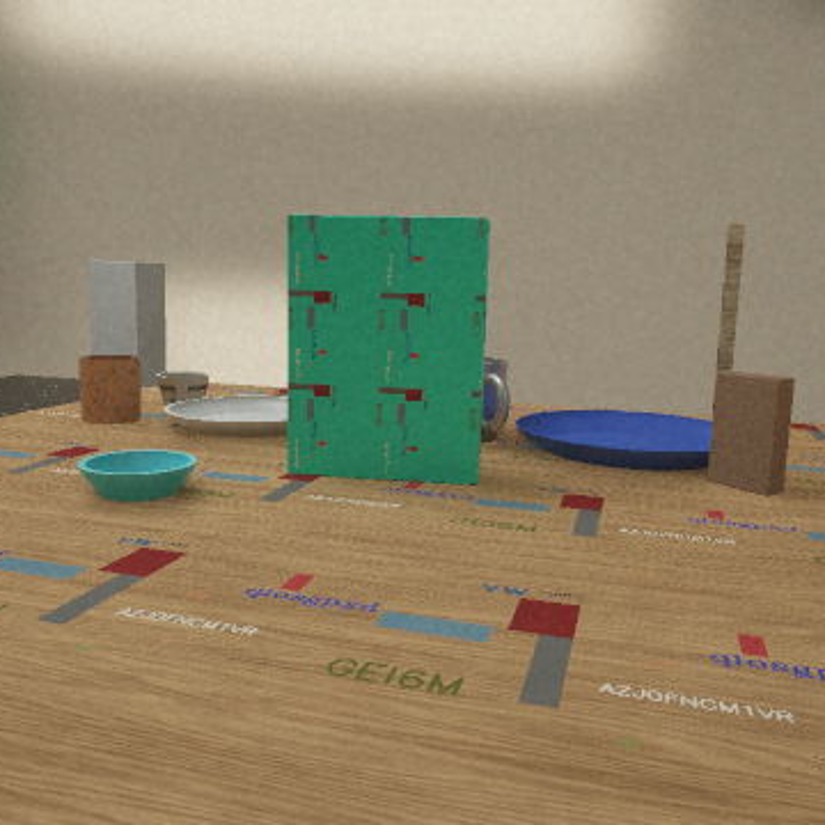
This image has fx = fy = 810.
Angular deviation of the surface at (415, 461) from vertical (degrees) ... 0°
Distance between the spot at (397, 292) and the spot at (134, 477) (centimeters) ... 20.8 cm
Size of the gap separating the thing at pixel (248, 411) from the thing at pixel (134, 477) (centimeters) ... 13.0 cm
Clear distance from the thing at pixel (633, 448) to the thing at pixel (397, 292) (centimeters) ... 6.8 cm
